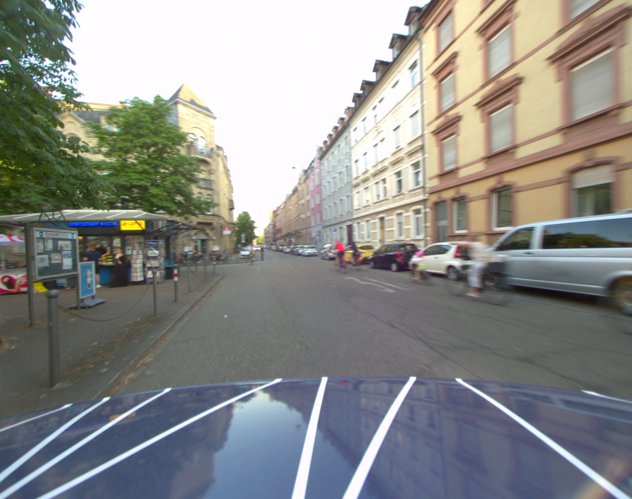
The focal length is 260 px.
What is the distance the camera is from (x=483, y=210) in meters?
12.9

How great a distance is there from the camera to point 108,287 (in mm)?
10139

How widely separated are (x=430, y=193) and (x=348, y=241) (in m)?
16.7

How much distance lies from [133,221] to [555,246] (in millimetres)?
12988

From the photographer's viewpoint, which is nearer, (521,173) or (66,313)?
(66,313)

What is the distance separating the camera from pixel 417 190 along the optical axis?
1816 cm

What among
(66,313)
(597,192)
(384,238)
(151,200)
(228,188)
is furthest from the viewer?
(228,188)

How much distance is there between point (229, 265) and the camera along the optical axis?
2466 cm

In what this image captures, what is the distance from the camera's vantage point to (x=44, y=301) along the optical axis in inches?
350

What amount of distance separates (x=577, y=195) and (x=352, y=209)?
867 inches

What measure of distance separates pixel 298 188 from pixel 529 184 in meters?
57.6

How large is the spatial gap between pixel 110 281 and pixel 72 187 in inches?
259

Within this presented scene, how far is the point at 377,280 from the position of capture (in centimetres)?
1109

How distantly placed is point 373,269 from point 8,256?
108 ft

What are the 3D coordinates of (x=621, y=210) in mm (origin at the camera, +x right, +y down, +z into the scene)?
(9705, -1243, 7882)

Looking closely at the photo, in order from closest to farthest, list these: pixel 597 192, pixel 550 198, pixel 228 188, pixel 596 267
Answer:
pixel 596 267
pixel 597 192
pixel 550 198
pixel 228 188

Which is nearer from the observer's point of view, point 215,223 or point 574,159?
point 574,159

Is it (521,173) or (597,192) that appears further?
(521,173)

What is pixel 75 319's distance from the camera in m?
6.41

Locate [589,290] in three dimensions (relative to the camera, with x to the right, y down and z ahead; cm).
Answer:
(565, 84, 517)

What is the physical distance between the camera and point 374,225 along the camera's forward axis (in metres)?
25.2

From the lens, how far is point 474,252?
6030mm

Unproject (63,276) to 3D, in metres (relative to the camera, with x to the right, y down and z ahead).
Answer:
(-5.80, 0.62, 6.25)
